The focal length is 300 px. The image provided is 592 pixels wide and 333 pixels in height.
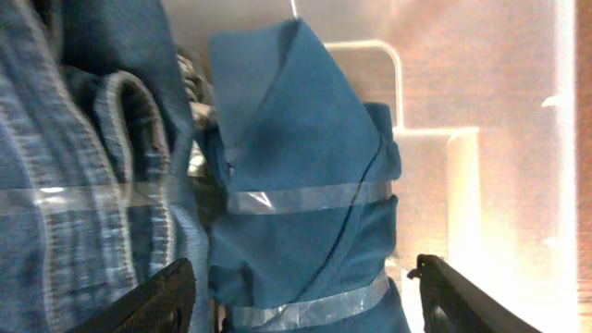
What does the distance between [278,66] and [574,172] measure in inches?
10.06

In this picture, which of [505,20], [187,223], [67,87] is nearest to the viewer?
[67,87]

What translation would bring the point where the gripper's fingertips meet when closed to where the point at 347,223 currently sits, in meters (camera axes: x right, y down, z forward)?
(0.030, -0.003, 0.070)

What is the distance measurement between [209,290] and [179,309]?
0.10 metres

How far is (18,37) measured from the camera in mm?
118

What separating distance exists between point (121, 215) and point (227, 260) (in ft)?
0.20

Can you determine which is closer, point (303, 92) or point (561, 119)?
point (303, 92)

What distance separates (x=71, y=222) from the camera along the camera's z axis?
0.15 m

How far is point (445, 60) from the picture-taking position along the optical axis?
24.2cm

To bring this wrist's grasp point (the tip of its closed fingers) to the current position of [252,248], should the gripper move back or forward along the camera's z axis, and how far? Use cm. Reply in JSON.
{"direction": "forward", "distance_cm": 6.8}

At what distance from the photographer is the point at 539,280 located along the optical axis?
24.4 centimetres

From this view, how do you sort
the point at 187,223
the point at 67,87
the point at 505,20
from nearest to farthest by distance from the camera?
1. the point at 67,87
2. the point at 187,223
3. the point at 505,20

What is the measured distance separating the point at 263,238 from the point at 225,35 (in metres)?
0.11

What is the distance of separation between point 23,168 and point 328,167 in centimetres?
15.3

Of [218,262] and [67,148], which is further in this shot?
[218,262]

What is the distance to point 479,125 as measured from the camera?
0.796 feet

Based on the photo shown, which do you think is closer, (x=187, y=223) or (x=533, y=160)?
(x=187, y=223)

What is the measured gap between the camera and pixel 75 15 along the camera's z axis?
0.13 metres

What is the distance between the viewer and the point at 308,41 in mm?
162

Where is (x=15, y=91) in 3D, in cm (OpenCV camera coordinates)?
(-12.1, -3.2, 13.0)

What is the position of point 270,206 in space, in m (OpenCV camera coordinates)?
(-0.012, 0.023, 0.165)

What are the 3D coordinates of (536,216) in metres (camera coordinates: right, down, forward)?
(0.199, 0.042, 0.243)

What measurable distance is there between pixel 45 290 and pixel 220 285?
84 mm

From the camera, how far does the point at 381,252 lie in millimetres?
175

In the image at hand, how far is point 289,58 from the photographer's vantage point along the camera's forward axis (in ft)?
0.53

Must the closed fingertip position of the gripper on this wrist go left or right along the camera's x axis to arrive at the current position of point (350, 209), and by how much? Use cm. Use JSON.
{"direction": "right", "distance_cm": 3.2}

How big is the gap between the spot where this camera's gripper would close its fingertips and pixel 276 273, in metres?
0.07
